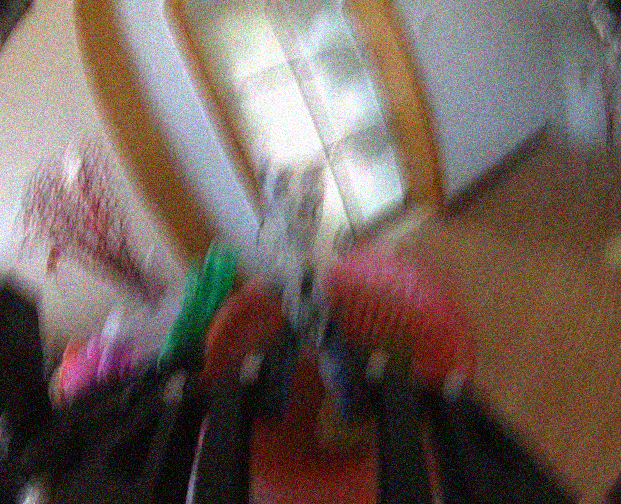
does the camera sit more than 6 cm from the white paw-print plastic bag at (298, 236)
Yes
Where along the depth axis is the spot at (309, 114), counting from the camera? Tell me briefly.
Roughly 117.7 cm from the viewpoint.
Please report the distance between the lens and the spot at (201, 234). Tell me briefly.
Close to 89.0 cm.
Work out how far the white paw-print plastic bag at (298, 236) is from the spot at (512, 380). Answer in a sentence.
It comes to 93.8 cm.
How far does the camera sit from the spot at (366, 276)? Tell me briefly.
Depth: 31.1 cm.
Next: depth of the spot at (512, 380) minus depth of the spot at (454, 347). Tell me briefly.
39.9 cm.
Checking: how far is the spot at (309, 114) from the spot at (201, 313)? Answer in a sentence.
The distance is about 127.4 cm.
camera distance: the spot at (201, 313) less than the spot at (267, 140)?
Yes
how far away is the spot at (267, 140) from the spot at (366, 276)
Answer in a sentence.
It comes to 105.7 cm.
